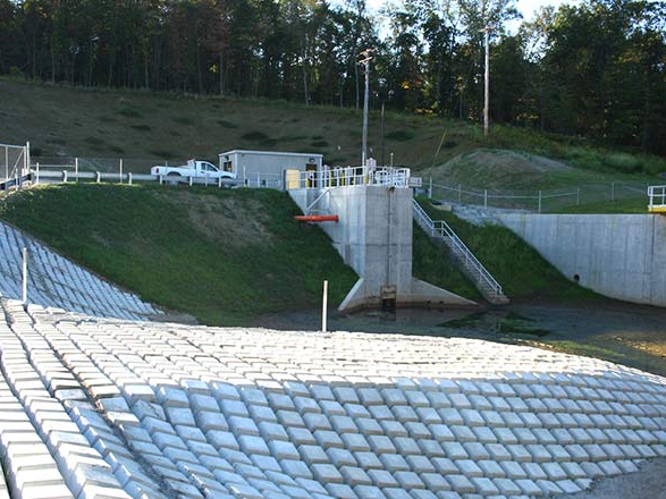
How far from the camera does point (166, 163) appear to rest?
40.7 meters

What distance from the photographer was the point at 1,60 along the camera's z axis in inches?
3005

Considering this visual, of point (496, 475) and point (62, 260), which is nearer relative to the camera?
point (496, 475)

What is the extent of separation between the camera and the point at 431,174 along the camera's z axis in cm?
4851

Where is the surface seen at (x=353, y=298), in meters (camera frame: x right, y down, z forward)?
(0.82, 1.99, 28.60)

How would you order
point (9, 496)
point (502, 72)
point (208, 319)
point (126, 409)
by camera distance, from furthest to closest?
point (502, 72) → point (208, 319) → point (126, 409) → point (9, 496)

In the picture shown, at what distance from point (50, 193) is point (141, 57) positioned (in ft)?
180

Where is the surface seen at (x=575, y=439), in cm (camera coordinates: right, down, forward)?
(399, 312, 1164)

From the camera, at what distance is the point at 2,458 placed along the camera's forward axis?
5711 mm

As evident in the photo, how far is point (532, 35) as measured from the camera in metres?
77.0

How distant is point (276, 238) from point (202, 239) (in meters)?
3.55

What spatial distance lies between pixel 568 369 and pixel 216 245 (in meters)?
18.6

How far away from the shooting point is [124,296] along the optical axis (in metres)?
22.8

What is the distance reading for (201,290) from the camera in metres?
25.8

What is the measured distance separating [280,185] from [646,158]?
29534mm

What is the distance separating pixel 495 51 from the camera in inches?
2884

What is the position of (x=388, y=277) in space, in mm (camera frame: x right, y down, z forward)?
(2351, 1175, 29984)

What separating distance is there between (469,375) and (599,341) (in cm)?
1305

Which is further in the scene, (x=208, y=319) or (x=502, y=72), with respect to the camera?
(x=502, y=72)

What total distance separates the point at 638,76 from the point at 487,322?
46.5 m

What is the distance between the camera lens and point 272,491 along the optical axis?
6946 mm

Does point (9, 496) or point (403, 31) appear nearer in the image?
point (9, 496)

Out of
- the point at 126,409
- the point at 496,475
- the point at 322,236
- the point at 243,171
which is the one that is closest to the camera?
the point at 126,409
